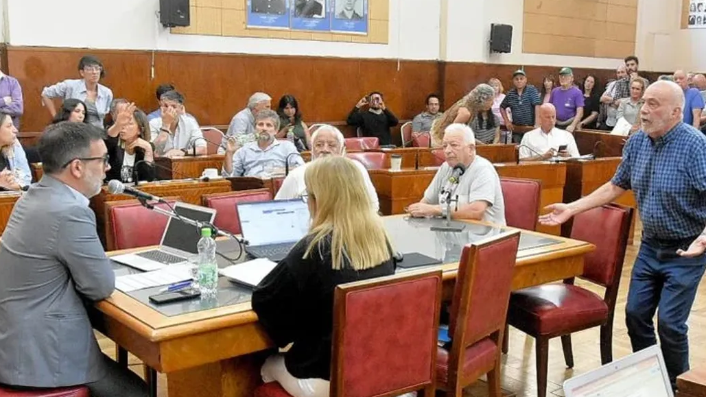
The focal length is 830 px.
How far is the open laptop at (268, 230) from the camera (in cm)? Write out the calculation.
Endpoints: (238, 222), (310, 222)
Actual size ≈ 29.9 cm
Size in pixels = 310 - 238 = 72 px
Depth = focal length × actual size / size in pixels = 830 × 29.9 / 72 = 344.7 cm
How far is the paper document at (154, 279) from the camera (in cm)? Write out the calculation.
Endpoints: (115, 285), (192, 270)
Actual size ≈ 27.9 cm
Size in pixels = √((192 - 115)² + (285 - 270)²) = 78 px
Depth = focal length × actual size / size in pixels = 830 × 27.9 / 78 = 296.9 cm
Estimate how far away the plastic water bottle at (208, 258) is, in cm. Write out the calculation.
Endpoints: (207, 226), (207, 299)
Actual size ≈ 24.8 cm
Size in pixels = 299 - 226 = 73 px
Depth = focal length × actual size / size in pixels = 830 × 24.8 / 73 = 282.0 cm
